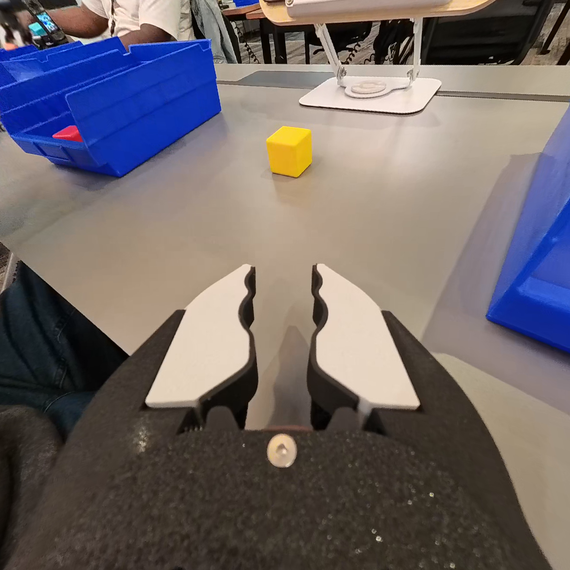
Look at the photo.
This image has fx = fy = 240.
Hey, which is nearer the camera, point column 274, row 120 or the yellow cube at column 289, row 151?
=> yellow cube at column 289, row 151
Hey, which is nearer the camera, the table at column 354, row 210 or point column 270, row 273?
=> point column 270, row 273
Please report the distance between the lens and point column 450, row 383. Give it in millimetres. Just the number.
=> 67
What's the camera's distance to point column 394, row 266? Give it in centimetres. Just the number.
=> 20
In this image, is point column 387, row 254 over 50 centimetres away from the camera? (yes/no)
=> no
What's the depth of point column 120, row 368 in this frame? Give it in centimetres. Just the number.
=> 7
